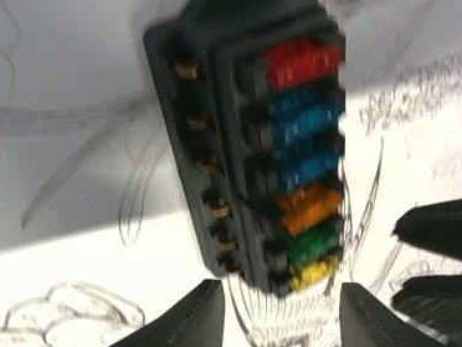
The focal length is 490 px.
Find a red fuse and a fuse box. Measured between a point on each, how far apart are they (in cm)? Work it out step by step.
Red fuse: at (301, 61), depth ≈ 11.6 cm
Fuse box: at (245, 65), depth ≈ 11.3 cm
Offset across the image ≈ 1.3 cm
Depth offset = 11.6 - 11.3 = 0.3 cm
Straight-line distance = √(offset across the image² + depth offset²) = √(1.3² + 0.3²) = 1.3 cm
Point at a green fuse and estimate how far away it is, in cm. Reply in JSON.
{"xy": [319, 239], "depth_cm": 16.0}
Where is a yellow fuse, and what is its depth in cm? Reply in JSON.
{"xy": [306, 276], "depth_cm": 16.6}
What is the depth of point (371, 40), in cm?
17.5
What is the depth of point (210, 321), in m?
0.125
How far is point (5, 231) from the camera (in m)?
0.132
